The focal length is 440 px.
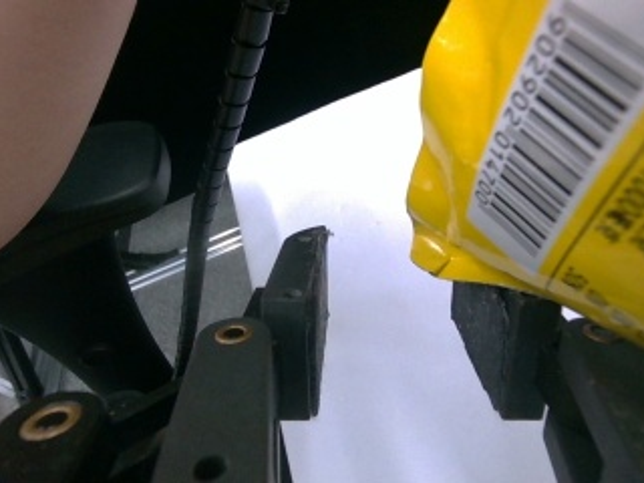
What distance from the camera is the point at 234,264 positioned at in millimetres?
1205

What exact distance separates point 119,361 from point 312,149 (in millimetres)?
220

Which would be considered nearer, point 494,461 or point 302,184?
point 494,461

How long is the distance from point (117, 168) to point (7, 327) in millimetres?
133

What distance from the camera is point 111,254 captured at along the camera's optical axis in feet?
0.951

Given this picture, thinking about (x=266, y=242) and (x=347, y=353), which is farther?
(x=266, y=242)

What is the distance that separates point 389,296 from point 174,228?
1.206 m

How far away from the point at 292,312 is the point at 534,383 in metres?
0.047

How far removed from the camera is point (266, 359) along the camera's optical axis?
6.8 cm

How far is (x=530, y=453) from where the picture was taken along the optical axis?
175 millimetres

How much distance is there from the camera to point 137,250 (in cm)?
133.6

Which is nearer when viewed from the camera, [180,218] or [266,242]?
[266,242]

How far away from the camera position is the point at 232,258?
122.0 cm

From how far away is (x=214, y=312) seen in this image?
113.0 cm

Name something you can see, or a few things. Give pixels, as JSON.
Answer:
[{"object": "bag", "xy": [576, 149]}]

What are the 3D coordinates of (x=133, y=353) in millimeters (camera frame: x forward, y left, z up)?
(350, 145, -87)

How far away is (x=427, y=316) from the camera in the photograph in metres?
0.229

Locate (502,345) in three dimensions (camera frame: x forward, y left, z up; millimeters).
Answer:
(81, -35, -20)
